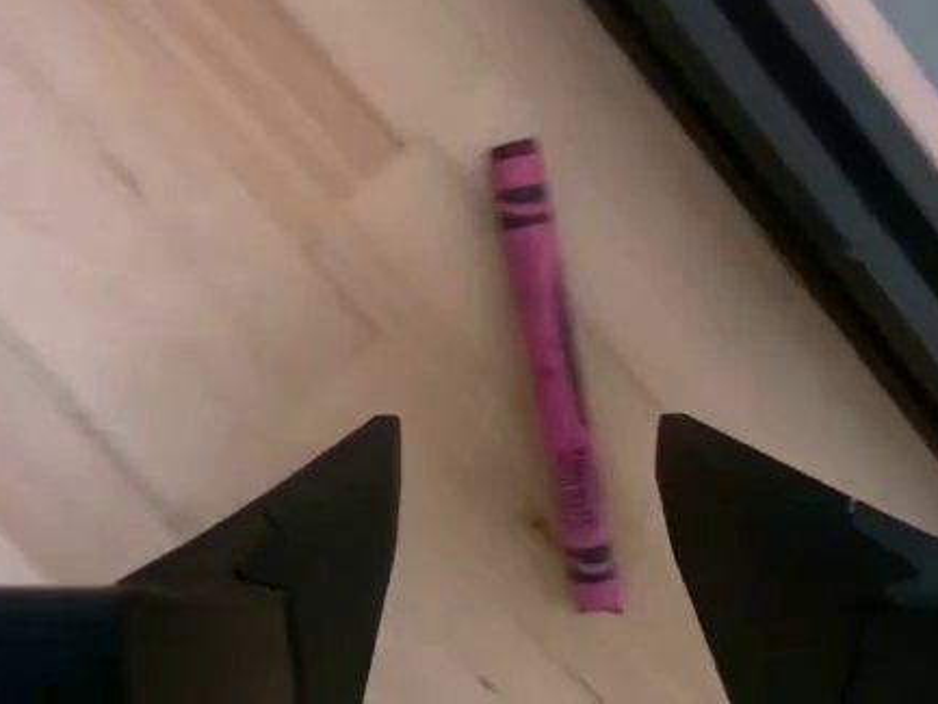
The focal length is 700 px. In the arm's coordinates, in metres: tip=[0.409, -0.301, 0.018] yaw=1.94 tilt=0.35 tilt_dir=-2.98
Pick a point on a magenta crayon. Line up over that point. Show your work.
Magenta crayon: pixel (514, 159)
Where the gripper would land: (530, 425)
Gap right in the picture ≈ -0.003 m
Gap up in the picture ≈ 0.044 m
Picture right, in the arm's axes = (cos(yaw), sin(yaw)) = (cos(1.94), sin(1.94)) = (-0.361, 0.933)
Picture up, in the arm's axes = (-sin(yaw), cos(yaw)) = (-0.933, -0.361)
Move = gap right · picture right + gap up · picture up = -0.003 · (-0.361, 0.933) + 0.044 · (-0.933, -0.361) = (-0.040, -0.019) m
Goal = tip + move = (0.409, -0.301) + (-0.040, -0.019) = (0.369, -0.320) m
Distance to move = √((-0.040)² + (-0.019)²) = 0.044 m
Already lined up (within 0.02 m)? 0.044 ≥ 0.02, so no
